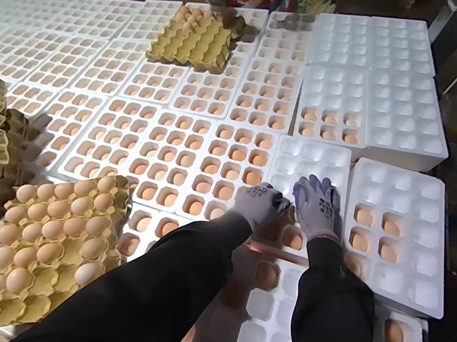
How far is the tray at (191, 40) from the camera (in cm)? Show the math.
Edge pixels: (151, 42), (228, 56)
Physical size ~ 28.6 cm
Apparent size = sqrt((228 - 151)**2 + (56 - 42)**2) = 78 px
Focal length ~ 230 px
Distance from the camera = focal length * physical size / apparent size = 230 * 28.6 / 78 = 84.3 cm
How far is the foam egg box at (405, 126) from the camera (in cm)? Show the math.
Edge pixels: (406, 72), (407, 169)
Physical size ~ 27.5 cm
Apparent size = sqrt((407 - 406)**2 + (169 - 72)**2) = 97 px
Distance from the camera = focal length * physical size / apparent size = 230 * 27.5 / 97 = 65.2 cm
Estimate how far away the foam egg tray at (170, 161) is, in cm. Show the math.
Edge pixels: (191, 114), (142, 204)
Physical size ~ 28.2 cm
Apparent size = sqrt((191 - 142)**2 + (204 - 114)**2) = 102 px
Distance from the camera = focal length * physical size / apparent size = 230 * 28.2 / 102 = 63.6 cm
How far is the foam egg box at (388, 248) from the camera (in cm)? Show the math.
Edge pixels: (396, 167), (394, 306)
Physical size ~ 31.0 cm
Apparent size = sqrt((396 - 394)**2 + (306 - 167)**2) = 139 px
Distance from the camera = focal length * physical size / apparent size = 230 * 31.0 / 139 = 51.3 cm
